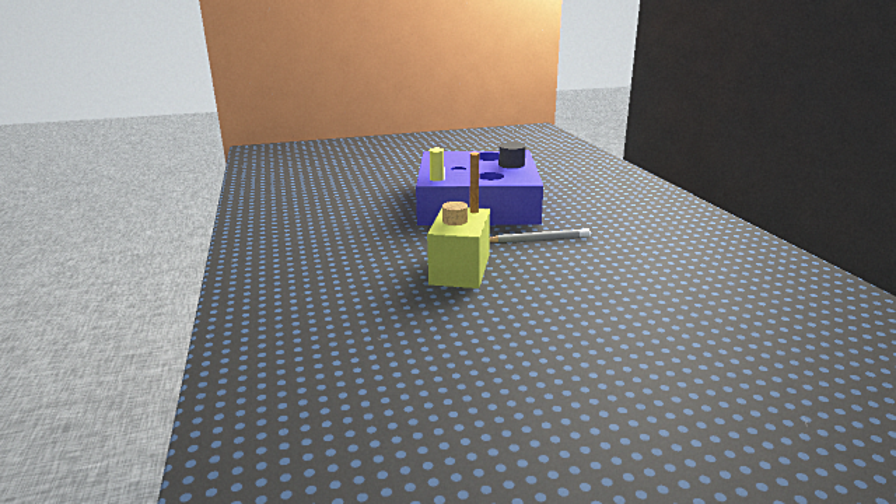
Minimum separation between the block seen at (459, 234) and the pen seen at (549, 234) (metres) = 0.025 m
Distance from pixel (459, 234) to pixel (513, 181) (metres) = 0.170 m
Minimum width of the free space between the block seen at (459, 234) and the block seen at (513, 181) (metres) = 0.075 m
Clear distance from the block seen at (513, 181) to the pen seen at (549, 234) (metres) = 0.037 m
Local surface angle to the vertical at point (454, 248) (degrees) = 0 deg
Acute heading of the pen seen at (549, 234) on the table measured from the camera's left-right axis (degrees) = 9 deg
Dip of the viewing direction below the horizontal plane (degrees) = 24 deg
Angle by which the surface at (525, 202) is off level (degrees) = 90 deg
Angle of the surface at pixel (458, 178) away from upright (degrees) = 89 deg
